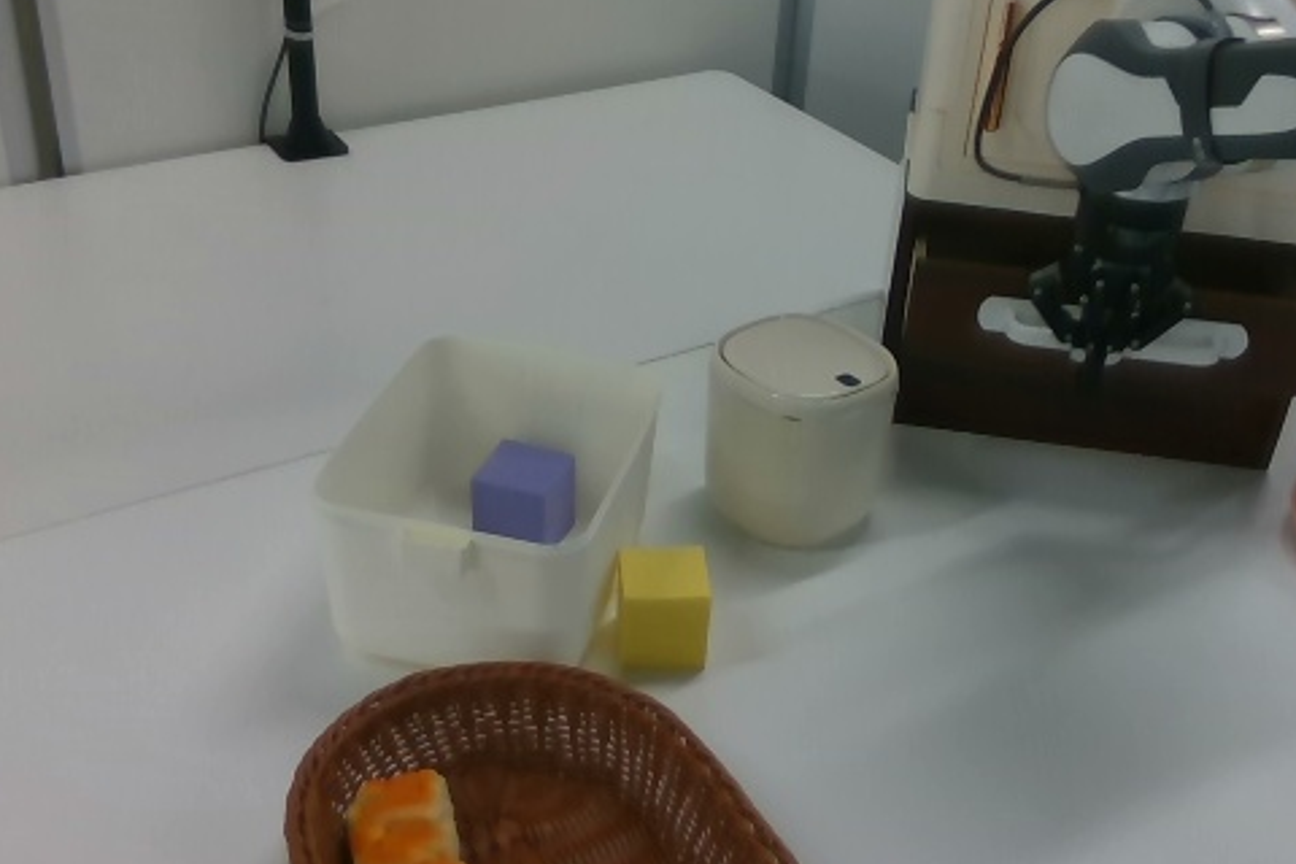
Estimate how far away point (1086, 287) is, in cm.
119.5
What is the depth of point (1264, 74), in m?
0.850
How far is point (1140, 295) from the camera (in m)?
1.187
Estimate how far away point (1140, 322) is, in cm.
123.2
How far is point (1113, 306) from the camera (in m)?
1.204
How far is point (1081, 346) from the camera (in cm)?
123.2
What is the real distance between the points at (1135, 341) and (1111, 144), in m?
0.287
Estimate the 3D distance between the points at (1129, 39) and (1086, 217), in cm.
21.5
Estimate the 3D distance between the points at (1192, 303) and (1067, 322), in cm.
8.9
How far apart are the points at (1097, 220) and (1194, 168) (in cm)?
15.8
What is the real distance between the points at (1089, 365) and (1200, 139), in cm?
35.3
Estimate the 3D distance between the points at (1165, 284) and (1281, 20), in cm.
24.1
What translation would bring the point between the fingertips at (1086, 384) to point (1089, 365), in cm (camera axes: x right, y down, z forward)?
-0.3, -1.3, -2.4
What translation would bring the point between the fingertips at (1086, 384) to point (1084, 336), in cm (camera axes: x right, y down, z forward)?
-1.0, -3.4, -4.1
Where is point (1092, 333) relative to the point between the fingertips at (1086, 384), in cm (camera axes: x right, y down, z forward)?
-0.5, -3.6, -4.3
